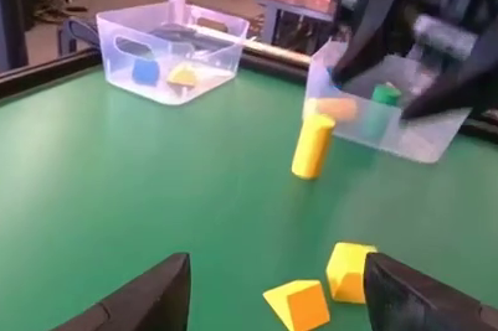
If a marble started at the yellow cube at pixel <350, 272> and rolled straight toward the left edge of the photo, would it cross the photo's centre line?
Options: no | yes
-> yes
Moving straight from the camera at a steady speed, which of the yellow cylinder at pixel <313, 146> or the yellow wedge would be reached later?
Options: the yellow wedge | the yellow cylinder
-> the yellow cylinder
